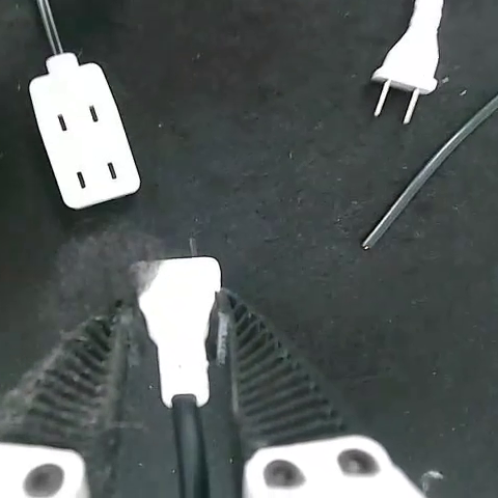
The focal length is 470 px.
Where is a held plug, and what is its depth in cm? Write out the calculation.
Pixel: (180, 297)
Edges: (178, 258), (178, 393)
Size in pixels = 393 - 258 = 135 px
Actual size ≈ 3.4 cm
Depth = focal length * actual size / size in pixels = 470 * 3.4 / 135 = 11.8 cm
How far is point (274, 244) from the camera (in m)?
0.207
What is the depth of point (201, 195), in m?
0.199
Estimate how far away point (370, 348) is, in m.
0.221
